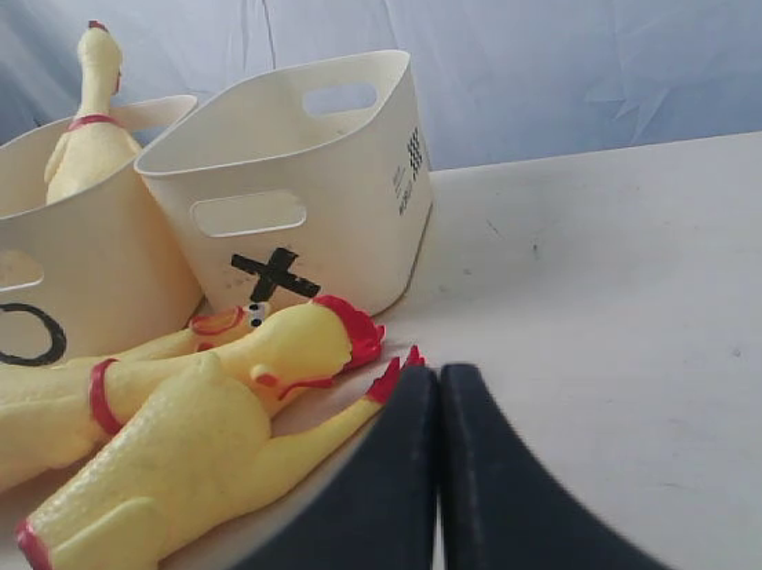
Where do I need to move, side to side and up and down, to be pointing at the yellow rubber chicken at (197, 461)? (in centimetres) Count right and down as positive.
(-11.8, 15.5)
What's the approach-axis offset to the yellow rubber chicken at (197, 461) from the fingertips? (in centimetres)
18.0
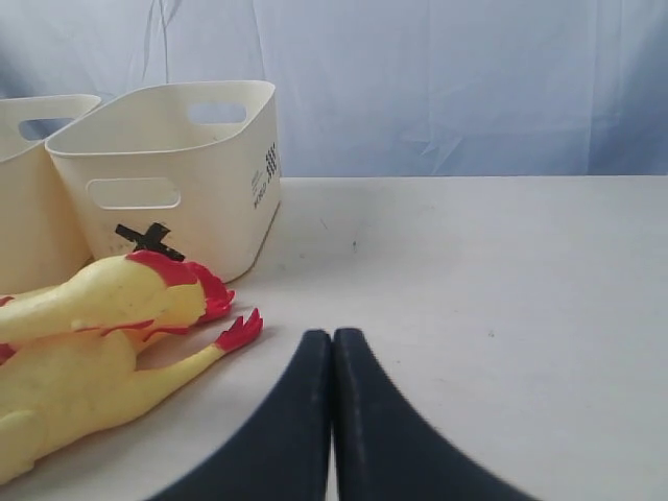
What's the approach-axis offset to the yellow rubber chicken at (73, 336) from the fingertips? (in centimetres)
18.7
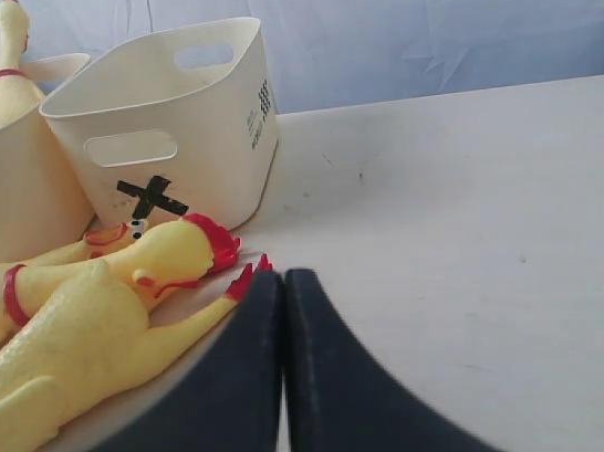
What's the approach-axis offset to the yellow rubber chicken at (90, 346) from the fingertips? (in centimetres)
18.1
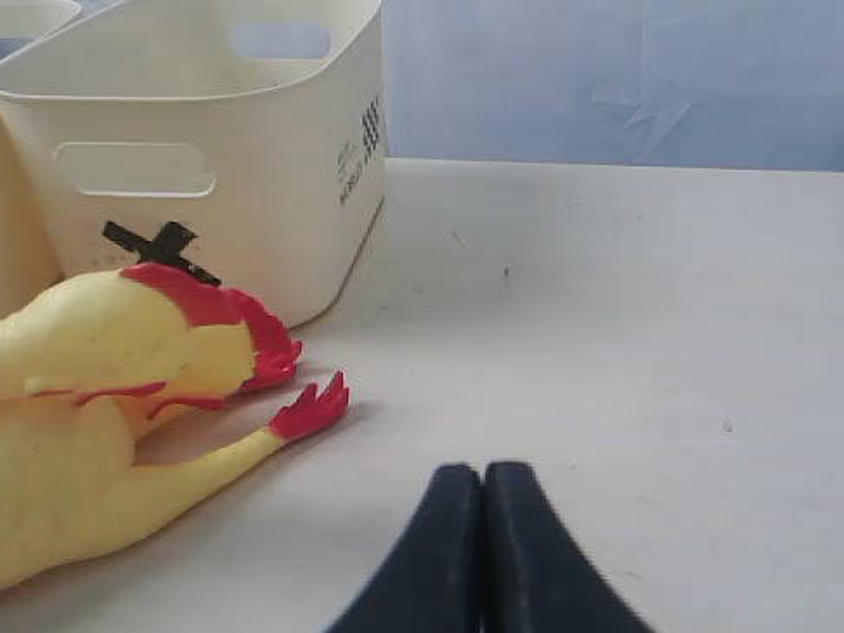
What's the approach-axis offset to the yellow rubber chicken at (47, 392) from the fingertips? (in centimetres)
17.2
